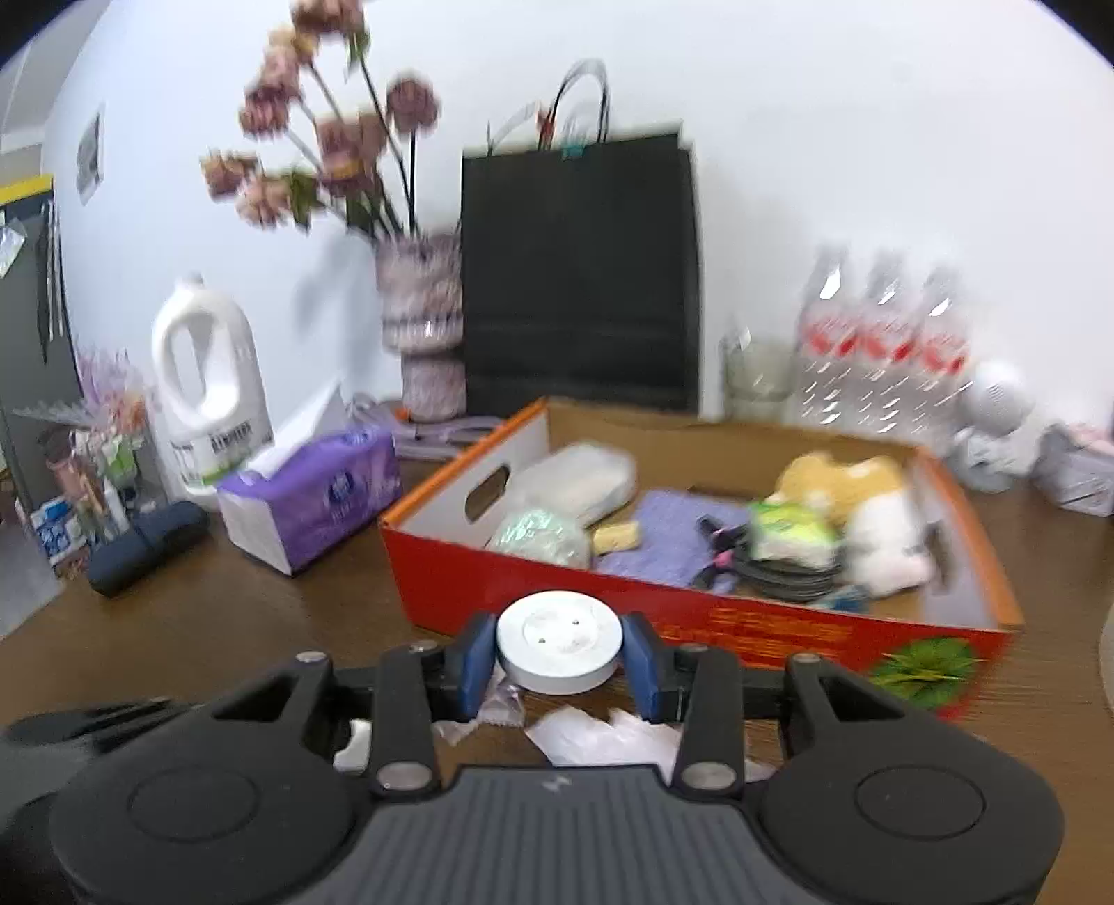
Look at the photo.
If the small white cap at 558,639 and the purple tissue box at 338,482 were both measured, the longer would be the purple tissue box.
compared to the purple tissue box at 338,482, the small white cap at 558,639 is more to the right in this shot.
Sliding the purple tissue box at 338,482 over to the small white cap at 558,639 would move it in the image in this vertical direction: down.
